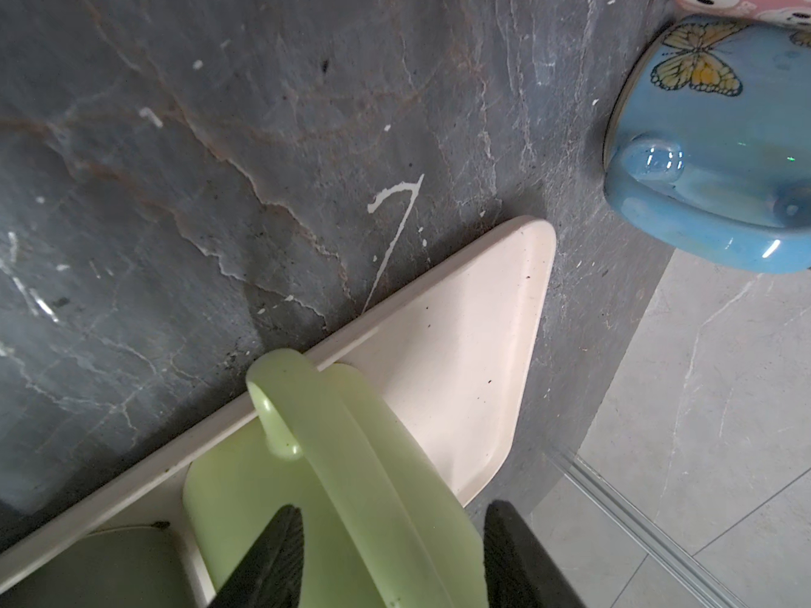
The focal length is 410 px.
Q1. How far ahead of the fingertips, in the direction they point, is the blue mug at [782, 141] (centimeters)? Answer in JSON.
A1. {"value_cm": 10.6}

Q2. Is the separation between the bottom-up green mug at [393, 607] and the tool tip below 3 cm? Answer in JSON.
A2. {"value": true}

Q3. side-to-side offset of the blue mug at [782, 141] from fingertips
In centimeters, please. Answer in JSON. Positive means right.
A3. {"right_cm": 15.4}

